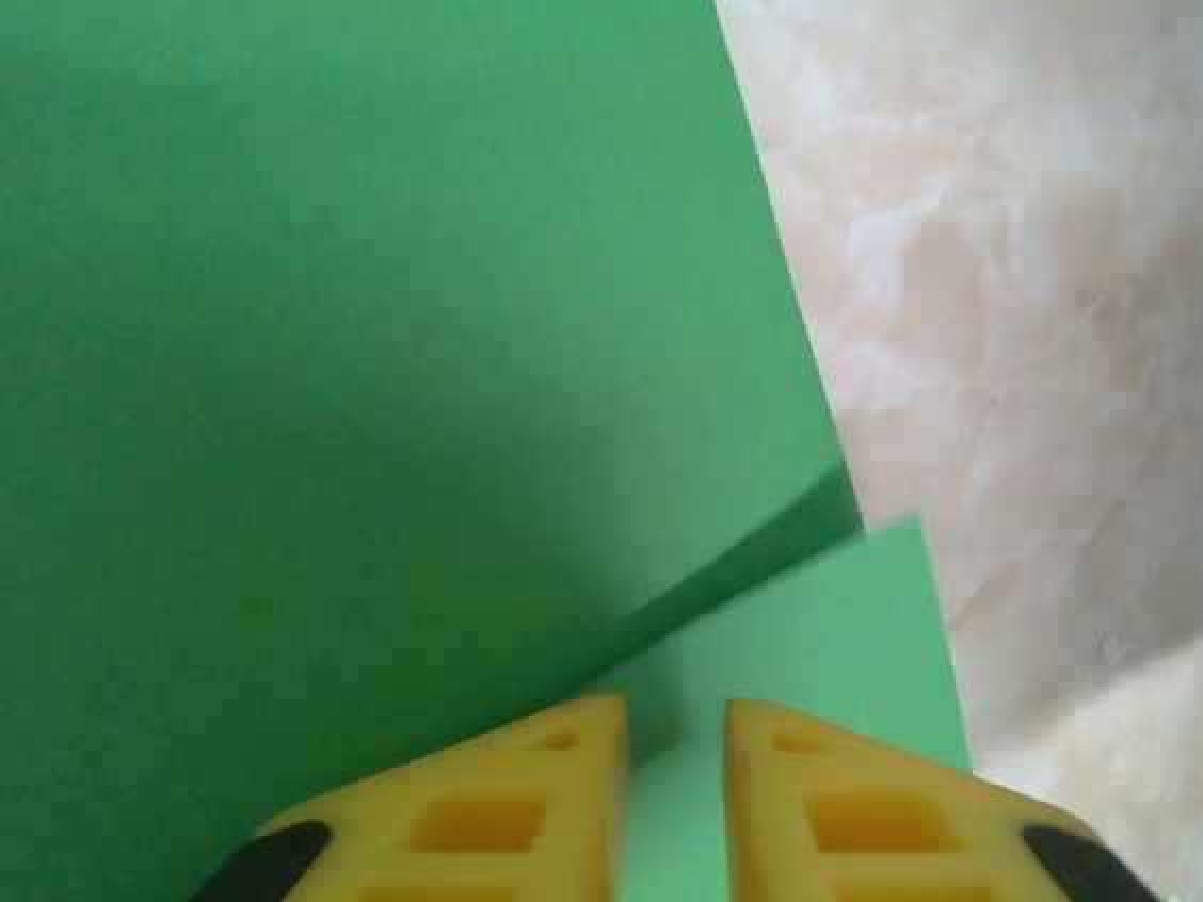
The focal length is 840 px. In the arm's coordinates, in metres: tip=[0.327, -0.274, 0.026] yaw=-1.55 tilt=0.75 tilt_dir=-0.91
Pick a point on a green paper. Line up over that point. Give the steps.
Green paper: at (841, 640)
Where the gripper would land: (642, 721)
Error right in the picture ≈ 0.032 m
Error up in the picture ≈ 0.004 m
Picture right, in the arm's axes = (cos(yaw), sin(yaw)) = (cos(-1.55), sin(-1.55)) = (0.021, -1.000)
Picture up, in the arm's axes = (-sin(yaw), cos(yaw)) = (1.000, 0.021)
Move = error right × picture right + error up × picture up = 0.032 × (0.021, -1.000) + 0.004 × (1.000, 0.021) = (0.005, -0.032) m
New position = tip + move = (0.327, -0.274) + (0.005, -0.032) = (0.332, -0.306) m
Length of the move = √(0.005² + (-0.032)²) = 0.032 m
Lined up before the move (within 0.02 m)? 0.032 ≥ 0.02, so no
